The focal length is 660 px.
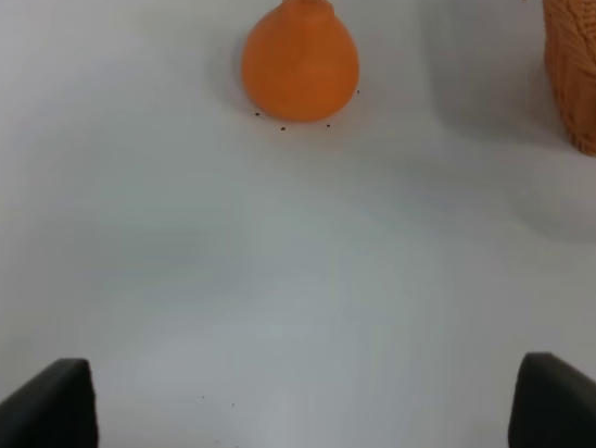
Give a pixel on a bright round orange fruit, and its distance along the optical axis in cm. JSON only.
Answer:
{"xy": [301, 61], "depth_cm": 43.8}

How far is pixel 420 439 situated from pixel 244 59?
280 millimetres

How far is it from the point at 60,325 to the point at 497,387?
0.853ft

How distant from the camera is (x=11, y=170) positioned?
0.456 m

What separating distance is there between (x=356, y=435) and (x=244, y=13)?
0.357 m

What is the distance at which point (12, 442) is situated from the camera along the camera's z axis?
0.291ft

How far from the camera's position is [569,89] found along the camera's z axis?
45.8 cm

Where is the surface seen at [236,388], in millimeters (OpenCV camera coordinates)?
(-35, 94, 375)

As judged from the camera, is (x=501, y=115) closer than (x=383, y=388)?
No

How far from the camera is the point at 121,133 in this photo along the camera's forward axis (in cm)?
47.7

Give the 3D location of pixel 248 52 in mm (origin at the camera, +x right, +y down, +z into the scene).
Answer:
(-35, -120, 467)

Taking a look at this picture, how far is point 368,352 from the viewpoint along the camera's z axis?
1.282 ft

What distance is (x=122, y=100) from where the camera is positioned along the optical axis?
0.495 m

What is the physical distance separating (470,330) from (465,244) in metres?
0.062

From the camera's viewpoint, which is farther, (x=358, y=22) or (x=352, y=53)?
(x=358, y=22)

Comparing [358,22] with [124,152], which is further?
[358,22]

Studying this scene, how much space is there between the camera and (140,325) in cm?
39.4

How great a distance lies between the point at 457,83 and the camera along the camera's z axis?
20.44 inches
